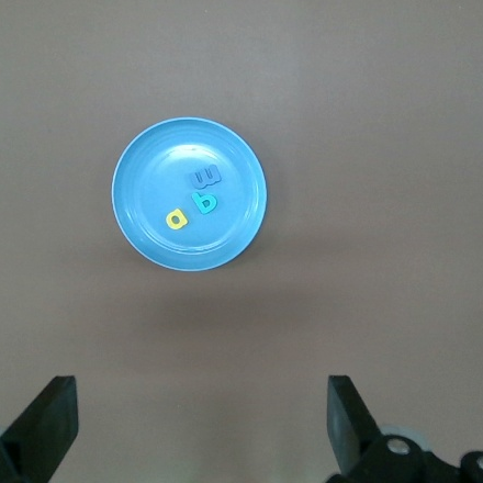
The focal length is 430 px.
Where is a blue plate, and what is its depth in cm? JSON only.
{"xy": [189, 183], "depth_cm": 55.8}
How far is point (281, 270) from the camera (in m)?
0.59
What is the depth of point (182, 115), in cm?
54.9
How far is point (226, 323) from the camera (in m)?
0.60
